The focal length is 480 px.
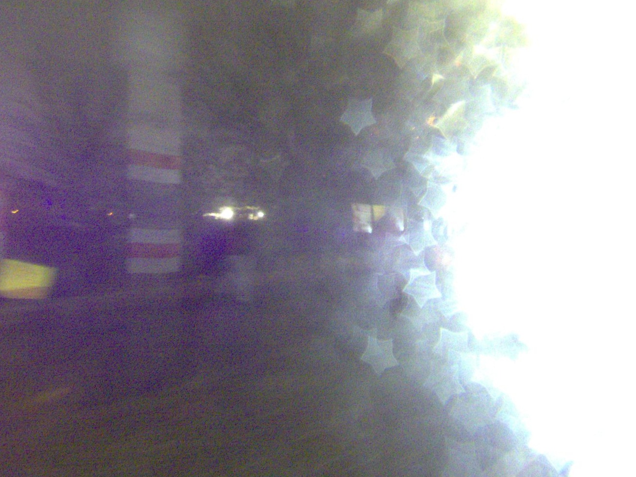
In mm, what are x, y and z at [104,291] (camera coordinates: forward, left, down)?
(8457, 3878, 928)

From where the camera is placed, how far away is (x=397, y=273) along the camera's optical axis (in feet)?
42.2

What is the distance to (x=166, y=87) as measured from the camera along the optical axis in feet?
10.8

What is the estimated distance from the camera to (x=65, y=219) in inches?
365

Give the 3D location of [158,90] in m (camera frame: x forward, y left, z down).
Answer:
(3.21, 1.10, -0.99)

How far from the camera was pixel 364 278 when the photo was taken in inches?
458

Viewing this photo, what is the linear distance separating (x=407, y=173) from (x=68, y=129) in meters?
12.4

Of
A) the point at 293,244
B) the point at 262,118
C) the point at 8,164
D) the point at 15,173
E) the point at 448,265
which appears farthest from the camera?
the point at 448,265

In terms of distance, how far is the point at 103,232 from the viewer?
30.3 ft

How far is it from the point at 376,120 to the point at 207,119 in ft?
16.6

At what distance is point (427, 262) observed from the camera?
16630 millimetres

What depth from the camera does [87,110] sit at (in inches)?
365

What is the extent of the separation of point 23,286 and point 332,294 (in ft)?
18.4

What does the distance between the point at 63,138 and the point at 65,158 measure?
117cm

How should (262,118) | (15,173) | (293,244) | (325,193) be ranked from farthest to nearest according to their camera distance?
(325,193) > (293,244) > (262,118) > (15,173)

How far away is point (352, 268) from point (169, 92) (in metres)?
10.3

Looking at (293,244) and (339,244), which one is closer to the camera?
(293,244)

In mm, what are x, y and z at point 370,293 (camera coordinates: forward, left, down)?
(9388, -976, 998)

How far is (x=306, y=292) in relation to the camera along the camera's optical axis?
9.10 meters

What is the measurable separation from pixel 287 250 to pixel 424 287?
3.32m

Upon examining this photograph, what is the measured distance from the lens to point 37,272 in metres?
8.40

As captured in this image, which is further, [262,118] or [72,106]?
[262,118]

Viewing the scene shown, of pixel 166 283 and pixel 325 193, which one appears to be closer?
pixel 166 283
